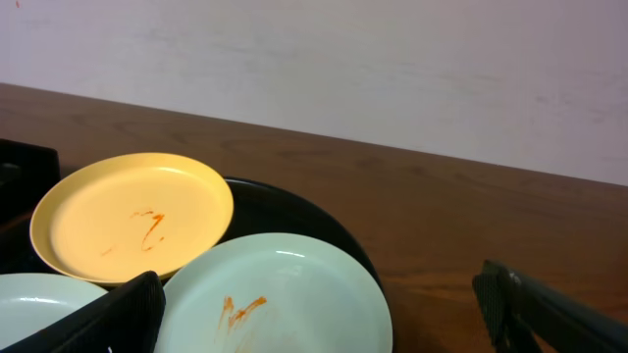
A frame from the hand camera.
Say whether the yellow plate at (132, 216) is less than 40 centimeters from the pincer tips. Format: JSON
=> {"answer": true}
